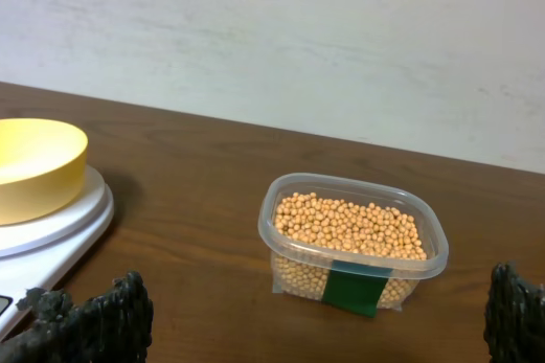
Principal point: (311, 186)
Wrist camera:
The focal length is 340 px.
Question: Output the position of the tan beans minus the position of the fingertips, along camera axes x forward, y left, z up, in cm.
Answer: (21.7, -3.4, -0.3)

